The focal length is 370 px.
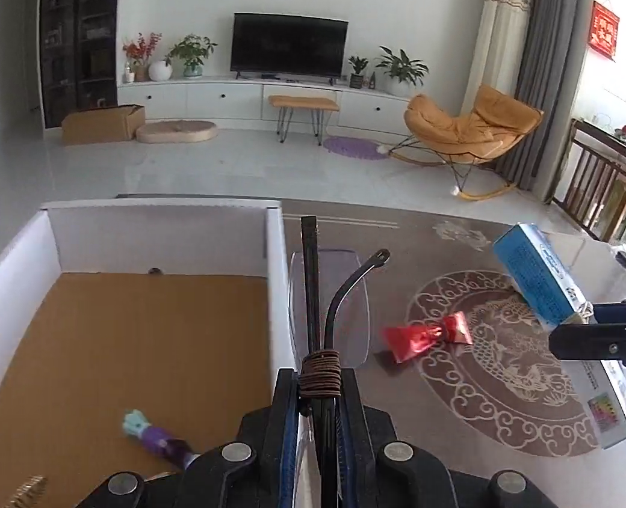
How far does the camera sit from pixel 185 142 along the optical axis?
8.291ft

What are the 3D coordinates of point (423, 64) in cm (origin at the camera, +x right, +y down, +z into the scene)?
(91.5, -160.2, 272.1)

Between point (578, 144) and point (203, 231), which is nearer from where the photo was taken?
point (203, 231)

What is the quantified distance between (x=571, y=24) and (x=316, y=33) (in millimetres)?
1966

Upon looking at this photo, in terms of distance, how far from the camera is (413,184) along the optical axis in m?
2.266

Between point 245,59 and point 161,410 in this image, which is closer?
point 161,410

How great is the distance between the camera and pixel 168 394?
323 mm

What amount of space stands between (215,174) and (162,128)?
898 millimetres

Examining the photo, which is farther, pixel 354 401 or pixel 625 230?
pixel 625 230

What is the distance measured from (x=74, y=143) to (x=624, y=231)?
409.2 centimetres

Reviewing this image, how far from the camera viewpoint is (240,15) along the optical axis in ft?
8.060

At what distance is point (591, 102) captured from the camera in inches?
78.86

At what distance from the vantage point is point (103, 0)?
213.6 cm

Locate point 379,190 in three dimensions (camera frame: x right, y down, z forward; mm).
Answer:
(387, -376, 2125)

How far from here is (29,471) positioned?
0.710 ft

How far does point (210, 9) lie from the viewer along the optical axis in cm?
243.2

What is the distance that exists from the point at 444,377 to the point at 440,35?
3.098 m

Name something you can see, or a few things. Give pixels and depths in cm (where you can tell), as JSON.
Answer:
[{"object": "white cardboard box", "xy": [276, 290]}, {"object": "orange chair", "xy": [471, 122]}, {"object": "red packet", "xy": [425, 337], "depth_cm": 39.3}]
